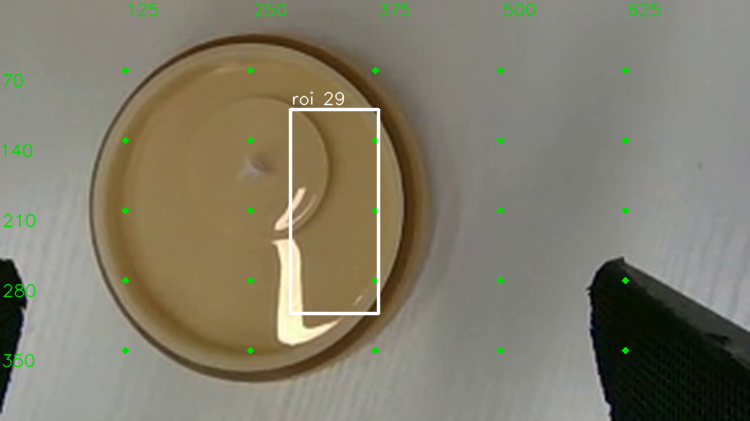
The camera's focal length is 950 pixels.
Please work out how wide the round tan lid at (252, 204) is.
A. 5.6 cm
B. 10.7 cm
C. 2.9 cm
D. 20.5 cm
B.
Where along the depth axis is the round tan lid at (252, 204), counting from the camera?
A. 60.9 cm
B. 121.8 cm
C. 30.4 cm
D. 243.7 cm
C.
